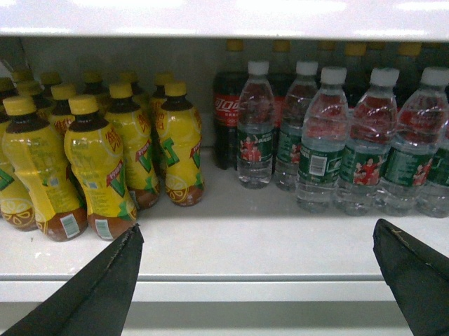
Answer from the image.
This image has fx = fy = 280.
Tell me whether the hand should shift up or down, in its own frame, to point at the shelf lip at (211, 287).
down
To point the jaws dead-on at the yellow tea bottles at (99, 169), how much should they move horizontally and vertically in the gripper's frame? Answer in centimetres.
16.9 centimetres left and 9.7 centimetres down
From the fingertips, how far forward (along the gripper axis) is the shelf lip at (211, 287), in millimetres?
roughly 158 millimetres
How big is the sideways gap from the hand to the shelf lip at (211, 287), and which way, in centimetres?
3.3 centimetres left
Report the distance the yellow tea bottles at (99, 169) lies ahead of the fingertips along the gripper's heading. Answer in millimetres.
roughly 223 millimetres
